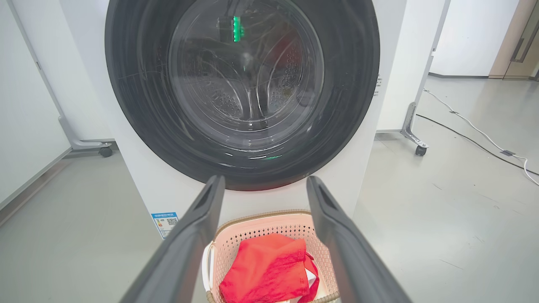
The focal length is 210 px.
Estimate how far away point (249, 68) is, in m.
0.40
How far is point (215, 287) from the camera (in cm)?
38.6
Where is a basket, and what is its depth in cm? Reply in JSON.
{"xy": [289, 223], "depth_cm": 51.1}
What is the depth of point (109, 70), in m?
0.33
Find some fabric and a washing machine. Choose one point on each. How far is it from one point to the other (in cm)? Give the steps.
Fabric: pixel (264, 279), depth ≈ 39.1 cm
Washing machine: pixel (240, 82), depth ≈ 41.8 cm
Difference in the image plane ≈ 38.6 cm
Depth difference = 41.8 − 39.1 = 2.7 cm
Distance = √(difference in the image plane² + depth difference²) = √(38.6² + 2.7²) = 38.7 cm
